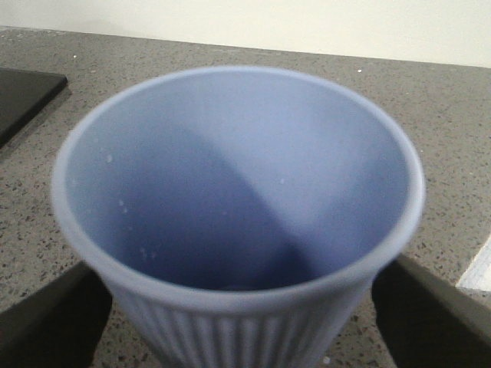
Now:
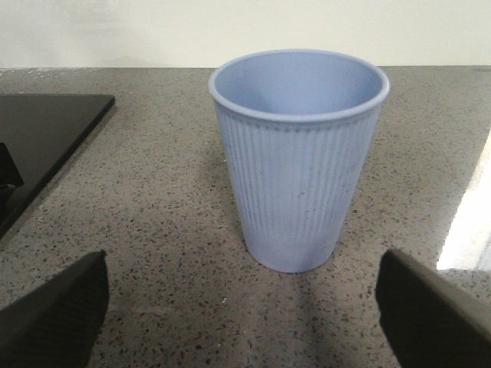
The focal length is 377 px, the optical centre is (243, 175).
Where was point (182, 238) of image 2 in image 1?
hidden
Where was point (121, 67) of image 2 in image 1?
[93, 32]
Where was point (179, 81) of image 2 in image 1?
[157, 60]
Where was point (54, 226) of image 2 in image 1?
out of view
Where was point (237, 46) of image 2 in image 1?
[237, 19]
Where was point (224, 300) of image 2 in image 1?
out of view
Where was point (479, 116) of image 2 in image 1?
out of view
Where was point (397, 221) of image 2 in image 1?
hidden
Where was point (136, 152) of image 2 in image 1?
hidden
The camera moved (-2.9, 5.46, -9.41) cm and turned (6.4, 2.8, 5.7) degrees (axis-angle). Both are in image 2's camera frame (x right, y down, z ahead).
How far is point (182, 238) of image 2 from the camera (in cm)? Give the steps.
Same point in image 1: hidden, so can't triangulate
Estimated depth ≈ 24.4 cm
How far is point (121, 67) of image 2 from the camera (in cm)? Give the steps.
Same point in image 1: (93, 32)
Lens distortion: small
Without the rotation = (93, 32) rotated by (-6.4, -2.8, -5.7) degrees = (65, 92)
Parallax in x = 65 - 121 = -56 px
Pixels from centre = 65 - 243 = -178 px
Depth = (focal length * move right - pixels from centre * move ahead) / parallax = (377 * (-2.9) - (-178) * (-9.41)) / (-56) = (-1093.3 - 1674.98) / (-56) = -2768.28 / (-56) = 49.4 cm
